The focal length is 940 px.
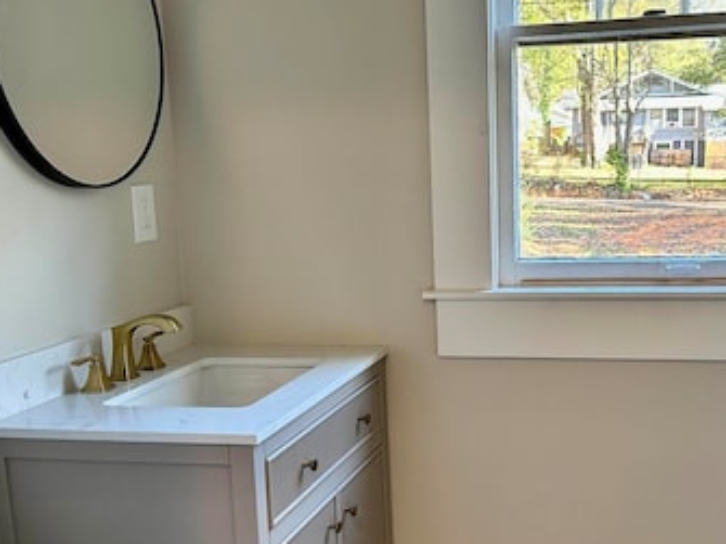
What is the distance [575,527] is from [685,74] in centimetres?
110

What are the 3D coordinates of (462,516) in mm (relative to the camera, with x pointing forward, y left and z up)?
(2308, -249, -612)

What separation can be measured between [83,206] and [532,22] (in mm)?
1087

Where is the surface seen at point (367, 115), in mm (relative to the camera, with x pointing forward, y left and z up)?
(2284, -15, 371)

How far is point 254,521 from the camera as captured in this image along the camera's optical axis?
163 centimetres

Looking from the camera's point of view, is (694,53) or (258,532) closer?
(258,532)

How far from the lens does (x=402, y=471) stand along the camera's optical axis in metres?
2.34

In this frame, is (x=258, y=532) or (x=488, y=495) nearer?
(x=258, y=532)

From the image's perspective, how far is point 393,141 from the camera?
7.45 ft

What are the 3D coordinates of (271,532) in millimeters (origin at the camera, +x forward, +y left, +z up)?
(1682, 160, -464)

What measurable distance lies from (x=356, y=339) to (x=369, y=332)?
4 centimetres

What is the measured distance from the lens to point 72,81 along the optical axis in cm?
205

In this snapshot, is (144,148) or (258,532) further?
(144,148)

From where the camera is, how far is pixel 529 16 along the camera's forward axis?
2203 millimetres

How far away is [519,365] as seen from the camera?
2.22 m

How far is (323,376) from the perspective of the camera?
2030 millimetres

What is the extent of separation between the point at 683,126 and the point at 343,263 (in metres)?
0.87

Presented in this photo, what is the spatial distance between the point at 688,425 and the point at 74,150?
4.86ft

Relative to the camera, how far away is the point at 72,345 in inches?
79.8

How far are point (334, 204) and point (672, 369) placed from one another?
0.90 m

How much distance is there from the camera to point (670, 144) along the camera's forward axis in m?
2.12
